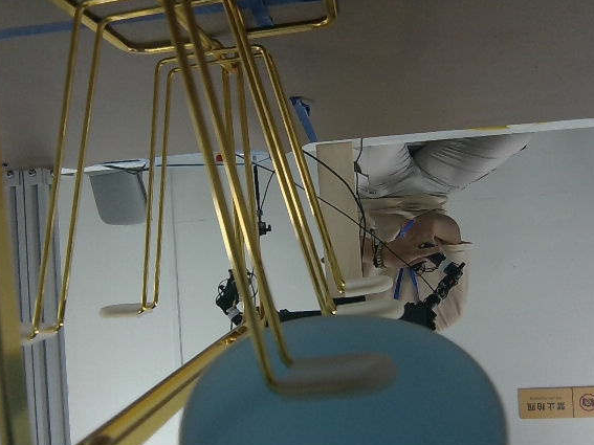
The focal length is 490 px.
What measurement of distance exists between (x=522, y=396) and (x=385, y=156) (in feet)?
5.427

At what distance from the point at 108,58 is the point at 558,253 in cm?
251.1

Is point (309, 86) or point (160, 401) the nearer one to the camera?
point (160, 401)

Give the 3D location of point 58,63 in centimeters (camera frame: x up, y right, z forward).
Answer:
(10.3, -15.4, 31.6)

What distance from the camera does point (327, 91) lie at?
0.420 m

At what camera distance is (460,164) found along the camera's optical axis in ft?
5.072

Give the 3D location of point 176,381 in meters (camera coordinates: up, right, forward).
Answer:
(-0.054, -0.041, 0.166)

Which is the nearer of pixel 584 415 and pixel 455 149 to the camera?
pixel 455 149

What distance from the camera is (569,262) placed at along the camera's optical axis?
93.29 inches

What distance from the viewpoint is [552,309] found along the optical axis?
2.380 metres

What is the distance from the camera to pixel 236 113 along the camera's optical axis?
47.2cm

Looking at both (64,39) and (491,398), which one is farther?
(64,39)

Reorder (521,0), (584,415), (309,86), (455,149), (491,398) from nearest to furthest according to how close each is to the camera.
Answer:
(491,398) < (521,0) < (309,86) < (455,149) < (584,415)

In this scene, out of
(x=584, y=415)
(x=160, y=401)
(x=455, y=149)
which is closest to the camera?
(x=160, y=401)

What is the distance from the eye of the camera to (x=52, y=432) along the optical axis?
664mm

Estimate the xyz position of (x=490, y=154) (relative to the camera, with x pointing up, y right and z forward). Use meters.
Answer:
(0.206, 0.586, 1.465)

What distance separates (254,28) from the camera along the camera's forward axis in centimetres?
28.3

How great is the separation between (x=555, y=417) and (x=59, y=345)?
8.095 ft

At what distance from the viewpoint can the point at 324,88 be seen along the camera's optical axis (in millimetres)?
409

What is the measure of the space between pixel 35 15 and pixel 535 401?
270.1 cm

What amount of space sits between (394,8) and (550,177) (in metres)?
2.440

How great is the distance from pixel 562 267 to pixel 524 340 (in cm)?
40.6

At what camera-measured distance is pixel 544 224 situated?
2.389 meters
